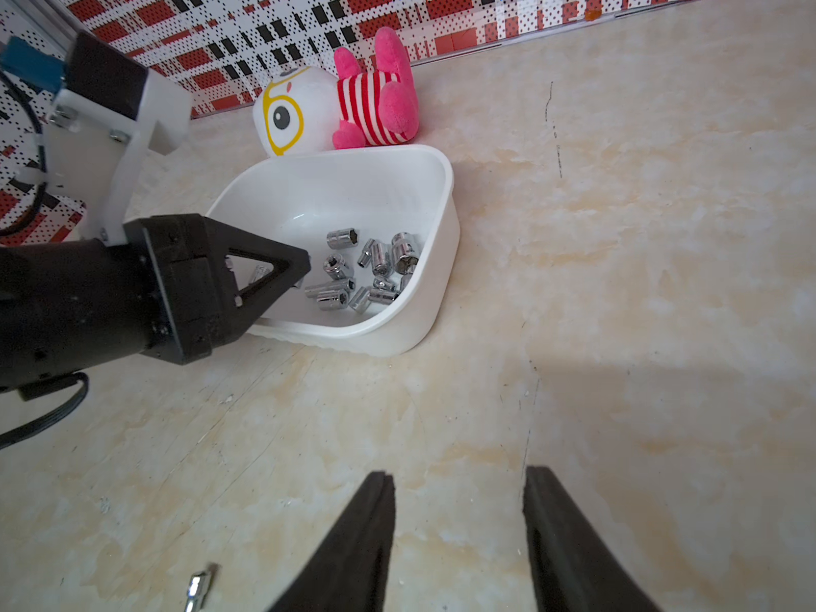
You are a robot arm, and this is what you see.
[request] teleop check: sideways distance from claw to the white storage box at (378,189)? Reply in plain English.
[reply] About 74 millimetres left.
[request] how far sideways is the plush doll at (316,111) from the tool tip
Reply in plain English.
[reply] I'd say 150 millimetres left.
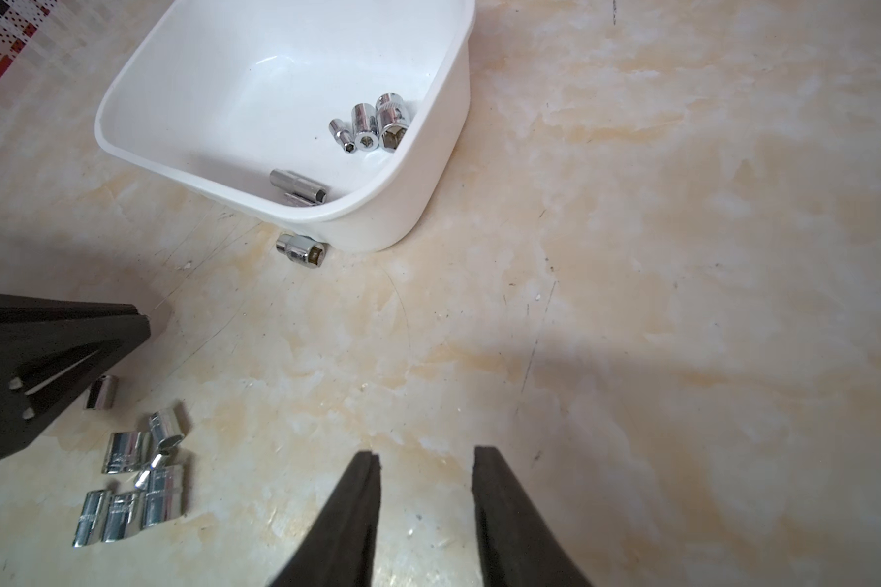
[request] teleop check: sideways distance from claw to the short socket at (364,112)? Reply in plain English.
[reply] About 41 millimetres left.
